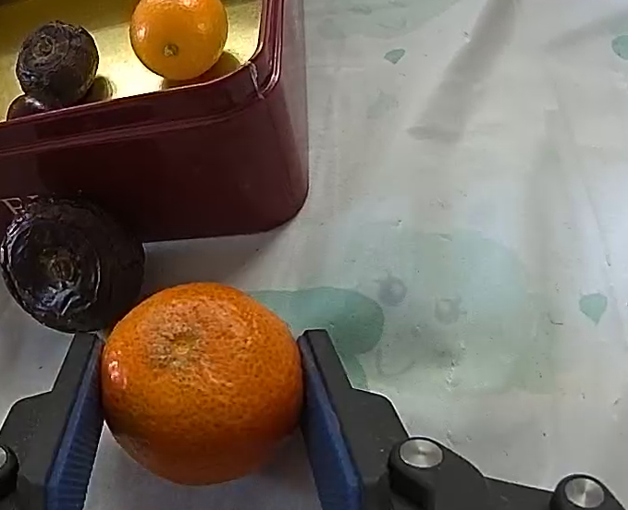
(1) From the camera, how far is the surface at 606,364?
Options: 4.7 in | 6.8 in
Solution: 4.7 in
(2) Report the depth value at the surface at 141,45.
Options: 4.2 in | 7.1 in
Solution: 7.1 in
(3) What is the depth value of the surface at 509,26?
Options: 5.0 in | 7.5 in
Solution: 7.5 in
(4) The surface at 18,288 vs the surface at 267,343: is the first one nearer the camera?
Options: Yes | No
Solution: No
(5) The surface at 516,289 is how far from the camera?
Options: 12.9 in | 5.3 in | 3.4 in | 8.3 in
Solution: 5.3 in
